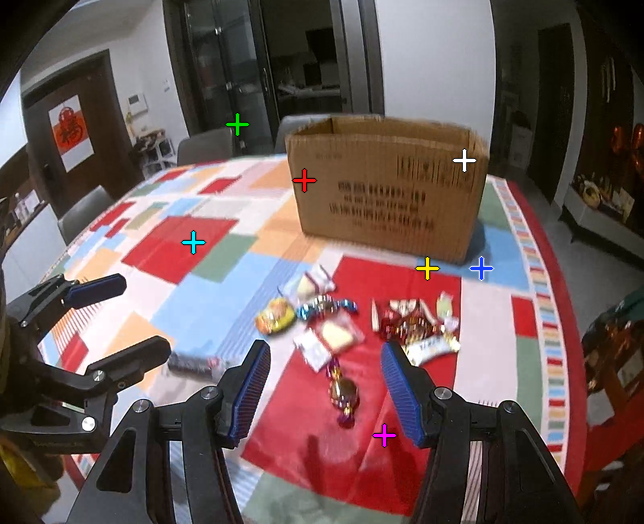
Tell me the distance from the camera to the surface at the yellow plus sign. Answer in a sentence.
The picture puts the surface at the yellow plus sign at a depth of 296 millimeters.

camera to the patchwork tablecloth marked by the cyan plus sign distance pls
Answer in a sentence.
The picture puts the patchwork tablecloth marked by the cyan plus sign at a depth of 407 millimeters.

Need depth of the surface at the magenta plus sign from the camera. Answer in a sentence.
The picture puts the surface at the magenta plus sign at a depth of 171 millimeters.

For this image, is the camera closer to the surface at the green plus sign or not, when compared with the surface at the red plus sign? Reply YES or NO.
NO

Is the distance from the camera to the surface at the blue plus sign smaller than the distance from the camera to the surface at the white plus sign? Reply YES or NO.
NO

